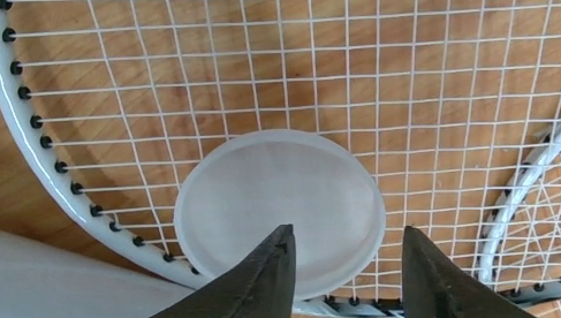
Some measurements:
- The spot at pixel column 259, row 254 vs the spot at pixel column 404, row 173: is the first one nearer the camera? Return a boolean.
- true
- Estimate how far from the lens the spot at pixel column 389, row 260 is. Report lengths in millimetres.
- about 187 millimetres
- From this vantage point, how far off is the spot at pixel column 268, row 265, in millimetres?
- about 110 millimetres
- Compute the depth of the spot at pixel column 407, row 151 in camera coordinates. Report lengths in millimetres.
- about 167 millimetres
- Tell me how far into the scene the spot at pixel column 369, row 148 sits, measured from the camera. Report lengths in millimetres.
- about 167 millimetres
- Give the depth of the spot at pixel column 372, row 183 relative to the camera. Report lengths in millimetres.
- about 153 millimetres
